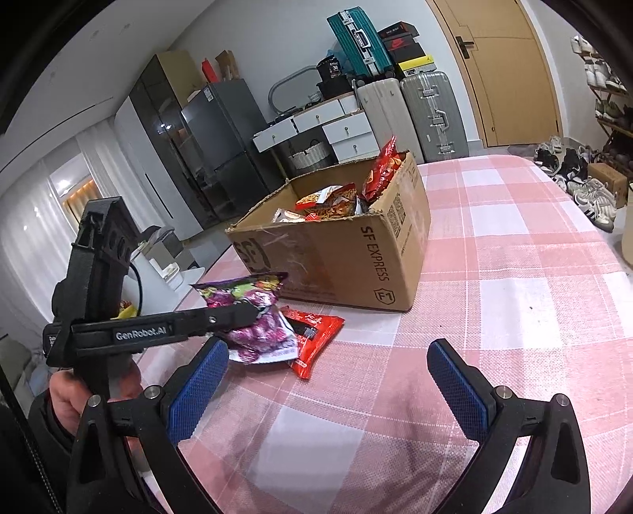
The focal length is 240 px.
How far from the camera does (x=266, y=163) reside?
2.272 m

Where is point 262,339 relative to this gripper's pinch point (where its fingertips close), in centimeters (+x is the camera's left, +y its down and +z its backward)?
(5.5, 1.9, -6.6)

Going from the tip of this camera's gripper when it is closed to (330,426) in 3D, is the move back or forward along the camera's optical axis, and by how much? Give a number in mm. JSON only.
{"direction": "forward", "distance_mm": 34}

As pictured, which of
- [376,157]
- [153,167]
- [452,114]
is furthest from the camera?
[153,167]

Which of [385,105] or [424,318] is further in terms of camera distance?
[385,105]

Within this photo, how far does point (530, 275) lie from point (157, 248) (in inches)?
68.16

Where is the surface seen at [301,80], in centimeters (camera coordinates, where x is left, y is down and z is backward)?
(25.6, -188.5, -180.5)

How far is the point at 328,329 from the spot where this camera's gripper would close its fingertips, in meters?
0.104

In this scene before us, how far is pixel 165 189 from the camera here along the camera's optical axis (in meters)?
2.879

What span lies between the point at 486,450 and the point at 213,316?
0.183 meters

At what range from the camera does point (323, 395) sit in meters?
0.188

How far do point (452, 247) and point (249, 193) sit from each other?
2545 millimetres

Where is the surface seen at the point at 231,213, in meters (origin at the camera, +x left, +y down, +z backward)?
(1.247, -0.779, -2.913)

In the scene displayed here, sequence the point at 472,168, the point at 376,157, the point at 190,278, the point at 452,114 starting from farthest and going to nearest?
the point at 452,114, the point at 190,278, the point at 472,168, the point at 376,157

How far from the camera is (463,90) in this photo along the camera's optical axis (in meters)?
1.450

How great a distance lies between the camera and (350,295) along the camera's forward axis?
0.240 meters

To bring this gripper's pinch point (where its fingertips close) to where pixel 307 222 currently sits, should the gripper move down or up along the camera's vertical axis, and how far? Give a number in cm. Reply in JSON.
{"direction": "up", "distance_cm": 7.9}

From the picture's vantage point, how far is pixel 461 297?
0.676 ft

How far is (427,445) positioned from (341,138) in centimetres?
205.3

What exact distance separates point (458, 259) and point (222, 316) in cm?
24.5

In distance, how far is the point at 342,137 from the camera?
175.9cm

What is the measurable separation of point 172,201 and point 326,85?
2786mm

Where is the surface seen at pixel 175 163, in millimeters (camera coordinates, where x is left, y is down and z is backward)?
(2089, -1517, -2608)

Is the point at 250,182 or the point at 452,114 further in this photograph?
the point at 250,182

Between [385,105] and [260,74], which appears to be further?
[260,74]

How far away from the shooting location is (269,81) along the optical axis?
1921 mm

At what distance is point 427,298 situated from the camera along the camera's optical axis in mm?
224
